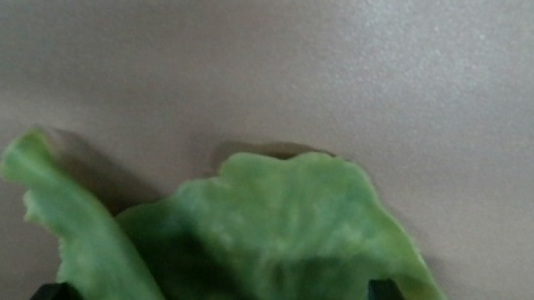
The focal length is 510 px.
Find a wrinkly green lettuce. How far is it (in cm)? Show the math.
Position in the image: (222, 291)
Edge pixels: (59, 273), (428, 273)
Size in pixels = 428 − 59 = 369 px
Actual size ≈ 9.9 cm
Distance = focal length × actual size ÷ size in pixels = 510 × 9.9 ÷ 369 = 13.7 cm
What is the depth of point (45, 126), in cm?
13.7
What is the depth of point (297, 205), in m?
0.135
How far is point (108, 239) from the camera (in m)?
0.130
